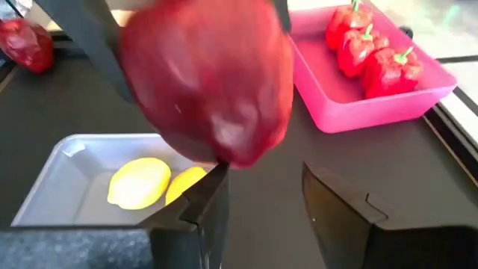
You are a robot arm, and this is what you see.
To close the gap between the red pepper located at (364, 41) and the lemon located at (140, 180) by moving only the lemon, which way should the arm slide it in the image, left or right?
Right.
If the lemon were moved to the other side of the red pepper located at (364, 41), which way would it travel in the picture, left or right?
Right.
